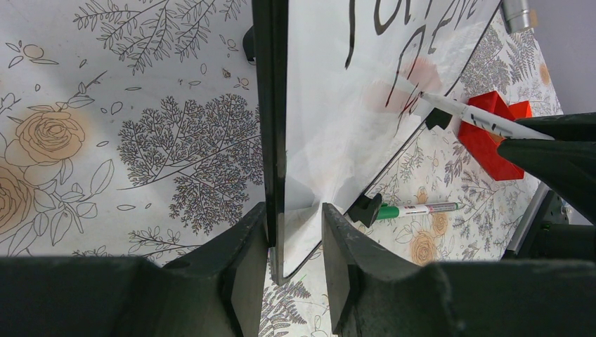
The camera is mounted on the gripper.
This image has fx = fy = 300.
**Question:** Would cropping away the left half of this picture keep the marker at (390, 212) in view?
**Answer:** Yes

**Question:** Is it accurate to tell a viewer of this photo that the marker at (390, 212) sits on the left side of the red block at (481, 142)?
**Answer:** Yes

**Question:** If you pan a magnifier upward starting at the photo's bottom edge, which of the marker at (390, 212) or the red block at (481, 142) does it pass over first?
**Answer:** The marker

